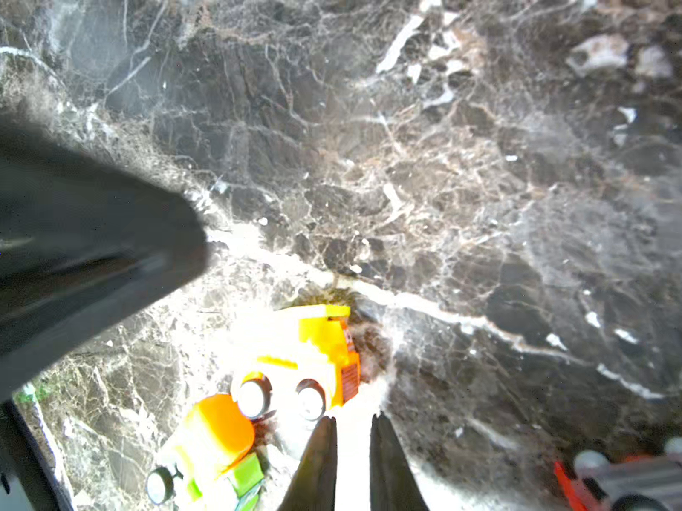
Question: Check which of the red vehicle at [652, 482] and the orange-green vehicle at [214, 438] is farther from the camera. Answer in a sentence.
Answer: Of the red vehicle at [652, 482] and the orange-green vehicle at [214, 438], the one farther from the camera is the orange-green vehicle.

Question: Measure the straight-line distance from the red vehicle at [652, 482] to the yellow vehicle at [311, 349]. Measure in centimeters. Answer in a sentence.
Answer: Between the red vehicle at [652, 482] and the yellow vehicle at [311, 349], the distance is 9.9cm.

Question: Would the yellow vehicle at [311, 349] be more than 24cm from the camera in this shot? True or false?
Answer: False.

